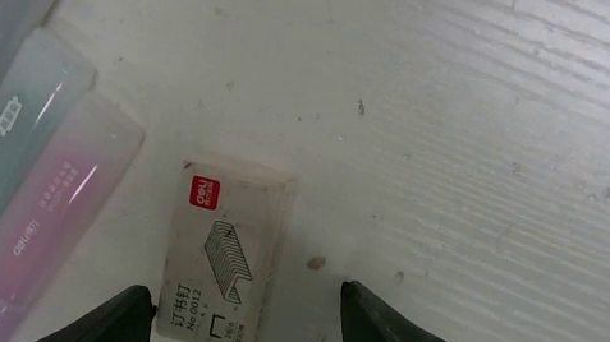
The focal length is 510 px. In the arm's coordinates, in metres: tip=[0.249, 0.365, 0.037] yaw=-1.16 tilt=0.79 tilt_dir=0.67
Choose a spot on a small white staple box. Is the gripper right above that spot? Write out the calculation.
Small white staple box: pixel (229, 257)
Going straight down, the gripper lands at: (245, 293)
Offset right in the image ≈ -0.004 m
Offset up in the image ≈ 0.011 m
Image right, in the arm's axes = (cos(yaw), sin(yaw)) = (cos(-1.16), sin(-1.16)) = (0.399, -0.917)
Image up, in the arm's axes = (-sin(yaw), cos(yaw)) = (0.917, 0.399)
Move = offset right × image right + offset up × image up = -0.004 × (0.399, -0.917) + 0.011 × (0.917, 0.399) = (0.008, 0.008) m
Goal = tip + move = (0.249, 0.365) + (0.008, 0.008) = (0.257, 0.373) m
Length of the move = √(0.008² + 0.008²) = 0.011 m
Lined up (within 0.02 m)? 0.011 < 0.02, so yes
